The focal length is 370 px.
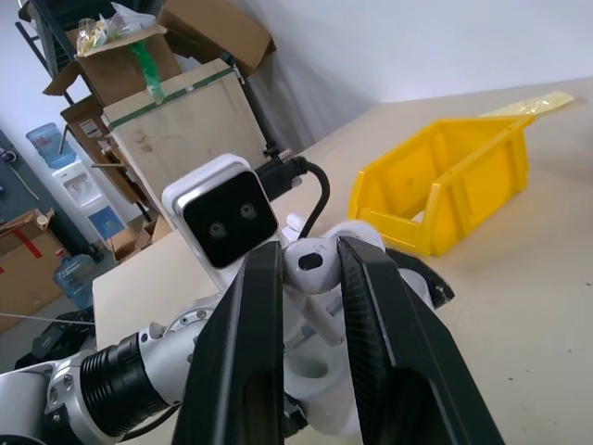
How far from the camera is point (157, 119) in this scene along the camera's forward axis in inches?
40.87

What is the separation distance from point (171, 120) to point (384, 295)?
110.4 centimetres

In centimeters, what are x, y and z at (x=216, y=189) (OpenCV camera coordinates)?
(-3.6, -1.6, 17.5)

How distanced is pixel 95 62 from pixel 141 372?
1.005 metres

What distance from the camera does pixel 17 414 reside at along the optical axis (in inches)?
8.31

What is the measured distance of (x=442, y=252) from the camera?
0.339 m

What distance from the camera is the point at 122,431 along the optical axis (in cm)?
22.7

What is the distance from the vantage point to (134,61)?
1.009 meters

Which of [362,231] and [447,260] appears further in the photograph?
[447,260]

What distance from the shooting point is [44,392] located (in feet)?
0.749

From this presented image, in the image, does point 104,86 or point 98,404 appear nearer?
point 98,404

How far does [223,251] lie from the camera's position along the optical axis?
18.1 centimetres

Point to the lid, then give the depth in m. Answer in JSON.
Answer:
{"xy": [310, 260], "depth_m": 0.099}

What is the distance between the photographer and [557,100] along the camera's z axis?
495 mm

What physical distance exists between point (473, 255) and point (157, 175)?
0.954 m

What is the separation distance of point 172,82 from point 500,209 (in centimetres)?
95.5

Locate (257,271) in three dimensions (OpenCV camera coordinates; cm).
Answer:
(-0.7, 1.0, 7.8)

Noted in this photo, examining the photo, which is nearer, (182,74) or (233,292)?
(233,292)
